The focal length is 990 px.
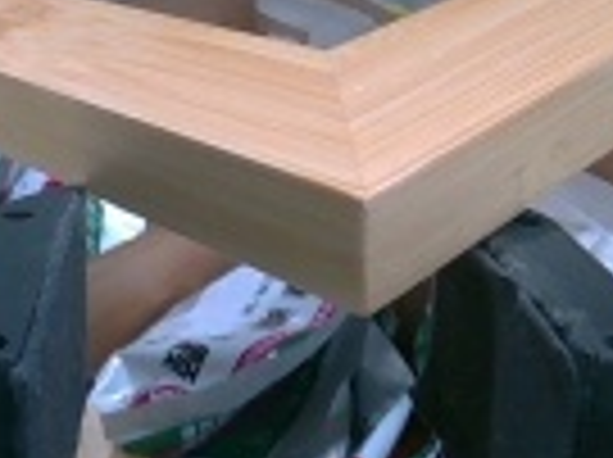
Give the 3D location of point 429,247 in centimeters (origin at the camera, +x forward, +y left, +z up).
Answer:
(8.6, -1.0, -0.2)

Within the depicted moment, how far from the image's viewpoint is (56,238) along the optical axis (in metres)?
0.092

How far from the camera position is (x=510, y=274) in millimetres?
86

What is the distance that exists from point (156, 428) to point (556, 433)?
0.076 m

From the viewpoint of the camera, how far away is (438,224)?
0.282ft

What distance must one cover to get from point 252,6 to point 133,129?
0.179 meters

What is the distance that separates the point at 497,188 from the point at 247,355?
7.1 centimetres

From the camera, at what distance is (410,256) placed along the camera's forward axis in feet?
0.278

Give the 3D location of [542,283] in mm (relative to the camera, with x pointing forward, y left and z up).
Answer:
(85, -19, -5)

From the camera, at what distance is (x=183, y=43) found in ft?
0.363

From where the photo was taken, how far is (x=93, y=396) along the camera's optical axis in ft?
0.512

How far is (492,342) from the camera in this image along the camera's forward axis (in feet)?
0.291

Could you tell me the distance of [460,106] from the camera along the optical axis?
0.296 feet

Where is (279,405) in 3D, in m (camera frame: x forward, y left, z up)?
(0.153, 0.005, -0.027)

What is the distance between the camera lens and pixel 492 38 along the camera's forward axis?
0.104 meters
